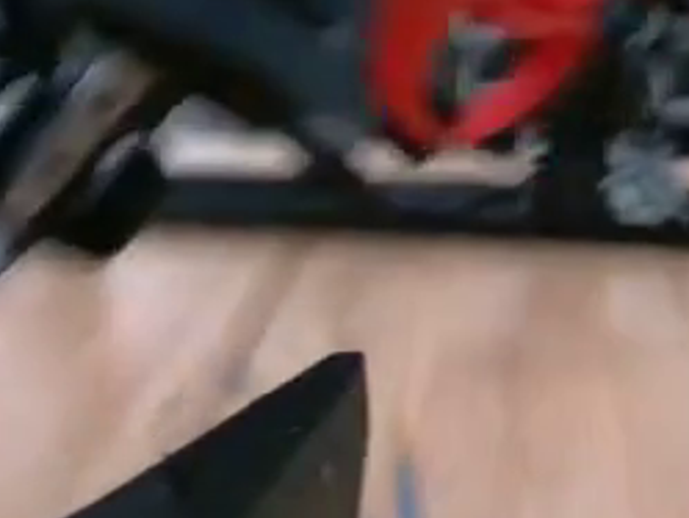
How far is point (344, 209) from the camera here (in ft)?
2.08

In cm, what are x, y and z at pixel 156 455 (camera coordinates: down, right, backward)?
(8.8, -8.2, -42.0)

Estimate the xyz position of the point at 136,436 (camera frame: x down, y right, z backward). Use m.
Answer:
(0.082, -0.094, -0.436)

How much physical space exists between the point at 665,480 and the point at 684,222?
0.845 feet

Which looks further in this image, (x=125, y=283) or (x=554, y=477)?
(x=125, y=283)

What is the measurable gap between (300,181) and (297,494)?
0.60m

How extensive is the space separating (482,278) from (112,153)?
0.37 meters

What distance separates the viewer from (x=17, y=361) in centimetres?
50.2

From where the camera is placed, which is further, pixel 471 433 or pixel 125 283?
pixel 125 283

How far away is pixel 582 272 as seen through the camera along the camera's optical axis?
1.843 feet

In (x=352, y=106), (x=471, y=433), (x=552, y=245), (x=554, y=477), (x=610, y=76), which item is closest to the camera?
(x=352, y=106)

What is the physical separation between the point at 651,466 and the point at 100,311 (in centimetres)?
32.7

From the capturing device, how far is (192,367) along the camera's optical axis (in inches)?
19.12

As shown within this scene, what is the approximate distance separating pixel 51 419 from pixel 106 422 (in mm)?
27

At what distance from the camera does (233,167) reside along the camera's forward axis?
0.71m

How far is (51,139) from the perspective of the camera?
0.21 m

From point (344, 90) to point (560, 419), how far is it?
1.017 feet

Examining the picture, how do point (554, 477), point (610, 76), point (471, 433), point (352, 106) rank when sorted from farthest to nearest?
point (610, 76) → point (471, 433) → point (554, 477) → point (352, 106)

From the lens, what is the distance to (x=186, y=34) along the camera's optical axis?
0.16m

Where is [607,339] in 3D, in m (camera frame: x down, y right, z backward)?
(0.045, 0.148, -0.487)

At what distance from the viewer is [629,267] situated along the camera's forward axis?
0.57 m

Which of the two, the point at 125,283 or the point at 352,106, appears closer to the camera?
the point at 352,106

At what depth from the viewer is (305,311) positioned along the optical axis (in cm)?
53.5
